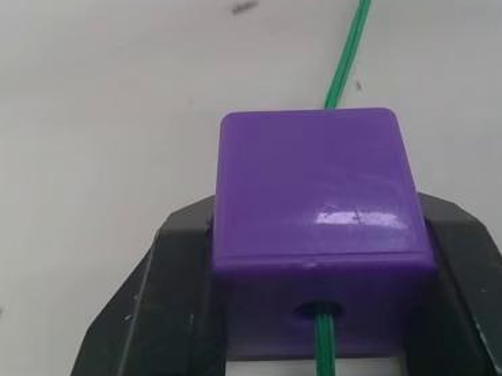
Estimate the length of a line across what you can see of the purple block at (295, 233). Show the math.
True size ≈ 2.9 cm
Opposite edges: (213, 235), (425, 231)
Apparent size = √((425 − 213)² + (235 − 231)²) = 212 px
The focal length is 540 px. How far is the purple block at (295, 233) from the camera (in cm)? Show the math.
Distance from the camera = focal length × true size ÷ apparent size = 540 × 2.9 ÷ 212 = 7.4 cm
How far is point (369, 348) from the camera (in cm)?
8.8
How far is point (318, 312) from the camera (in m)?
0.080
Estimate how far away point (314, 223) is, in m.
0.075
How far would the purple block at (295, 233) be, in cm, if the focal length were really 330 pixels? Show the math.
Distance from the camera = focal length × true size ÷ apparent size = 330 × 2.9 ÷ 212 = 4.5 cm
